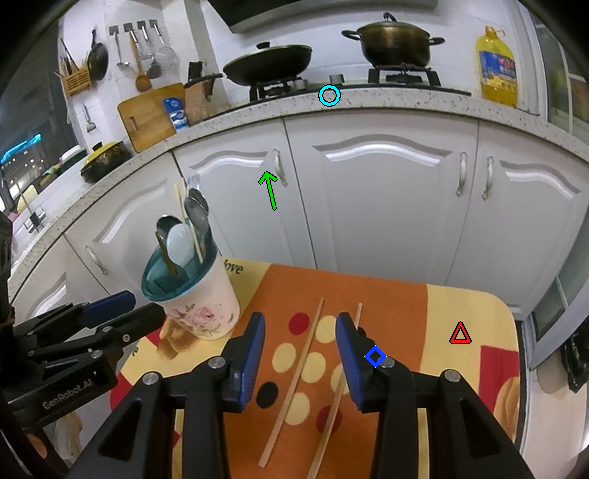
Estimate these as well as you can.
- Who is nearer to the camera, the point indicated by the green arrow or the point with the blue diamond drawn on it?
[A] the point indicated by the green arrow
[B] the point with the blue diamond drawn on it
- B
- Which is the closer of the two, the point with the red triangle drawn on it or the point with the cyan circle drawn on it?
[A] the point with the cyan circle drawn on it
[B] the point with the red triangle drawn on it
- B
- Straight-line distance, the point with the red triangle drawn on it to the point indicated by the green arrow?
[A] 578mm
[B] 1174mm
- A
